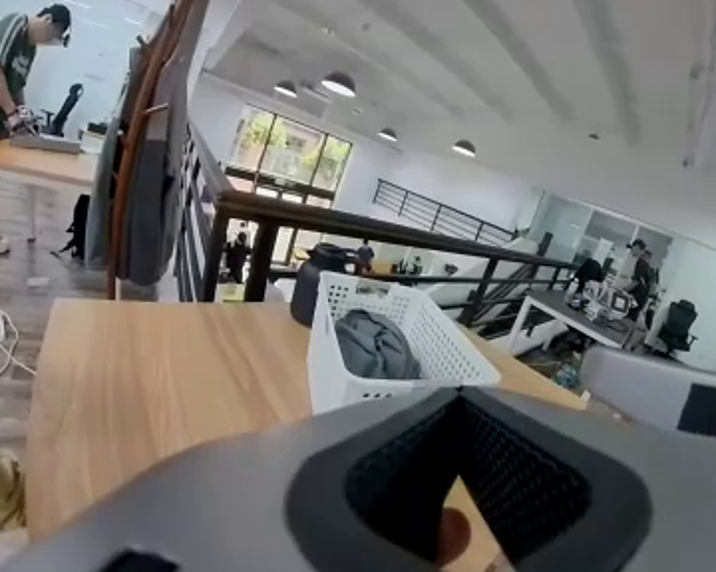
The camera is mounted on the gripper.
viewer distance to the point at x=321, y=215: 101.1 centimetres
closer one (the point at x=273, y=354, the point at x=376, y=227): the point at x=273, y=354
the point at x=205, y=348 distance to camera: 64.2 centimetres
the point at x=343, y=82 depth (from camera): 367.0 centimetres
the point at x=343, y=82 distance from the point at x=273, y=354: 415.5 centimetres
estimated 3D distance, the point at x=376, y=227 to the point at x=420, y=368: 64.7 centimetres
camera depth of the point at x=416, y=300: 71.4 centimetres
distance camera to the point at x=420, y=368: 64.8 centimetres
